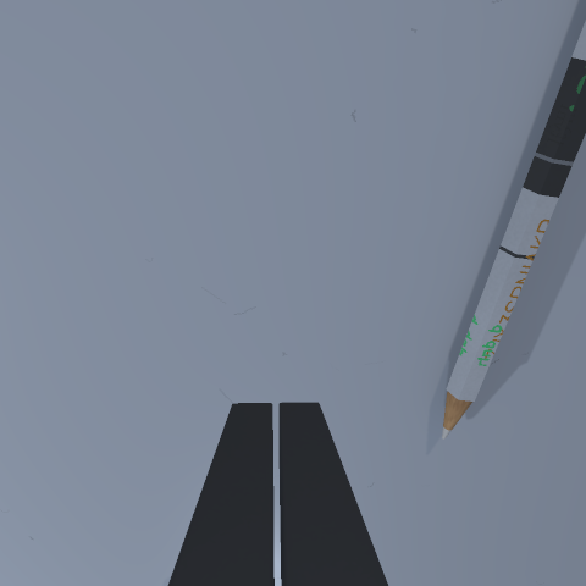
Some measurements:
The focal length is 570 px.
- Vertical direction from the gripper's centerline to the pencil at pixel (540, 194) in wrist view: up
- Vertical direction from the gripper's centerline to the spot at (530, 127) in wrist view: up
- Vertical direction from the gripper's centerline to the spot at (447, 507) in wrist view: down
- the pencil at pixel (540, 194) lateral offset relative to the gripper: 5.9 centimetres right
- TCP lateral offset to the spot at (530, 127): 5.7 centimetres right
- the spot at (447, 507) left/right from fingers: 5.6 centimetres right
